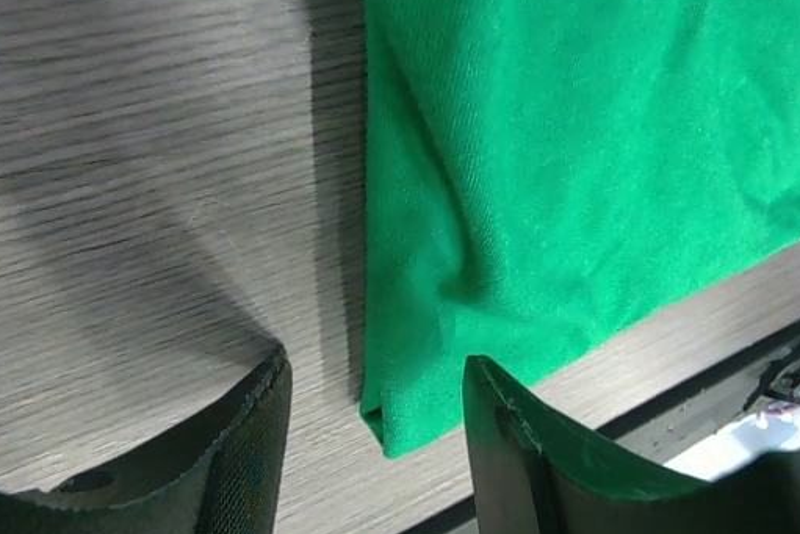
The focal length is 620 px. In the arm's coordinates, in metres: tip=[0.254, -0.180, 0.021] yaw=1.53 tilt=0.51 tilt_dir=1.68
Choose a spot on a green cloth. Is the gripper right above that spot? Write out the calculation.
Green cloth: pixel (628, 99)
Where the gripper would land: (377, 352)
Offset right in the image ≈ 0.061 m
Offset up in the image ≈ 0.053 m
Image right, in the arm's axes = (cos(yaw), sin(yaw)) = (cos(1.53), sin(1.53)) = (0.041, 0.999)
Image up, in the arm's axes = (-sin(yaw), cos(yaw)) = (-0.999, 0.041)
Move = offset right × image right + offset up × image up = 0.061 × (0.041, 0.999) + 0.053 × (-0.999, 0.041) = (-0.050, 0.063) m
Goal = tip + move = (0.254, -0.180) + (-0.050, 0.063) = (0.204, -0.117) m
Length of the move = √((-0.050)² + 0.063²) = 0.080 m
Lined up (within 0.02 m)? 0.080 ≥ 0.02, so no
